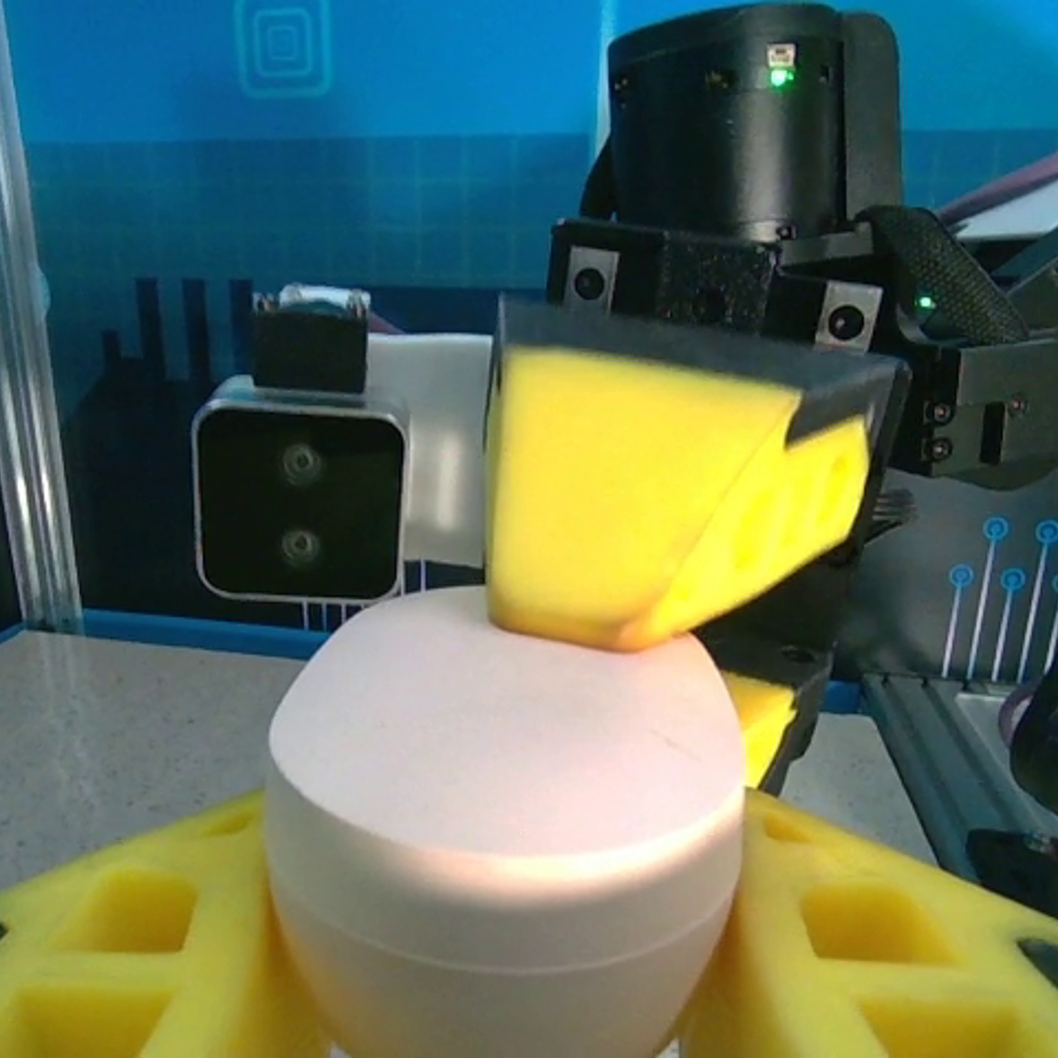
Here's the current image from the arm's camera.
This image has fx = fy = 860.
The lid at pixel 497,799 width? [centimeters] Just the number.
3.4
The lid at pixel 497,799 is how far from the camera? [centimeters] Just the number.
5.9
